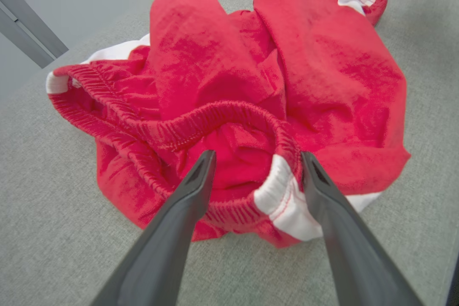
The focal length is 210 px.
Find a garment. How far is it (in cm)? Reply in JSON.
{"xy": [167, 99], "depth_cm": 13.3}
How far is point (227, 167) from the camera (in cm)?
12.9
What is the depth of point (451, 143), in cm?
14.8
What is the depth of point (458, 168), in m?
0.140
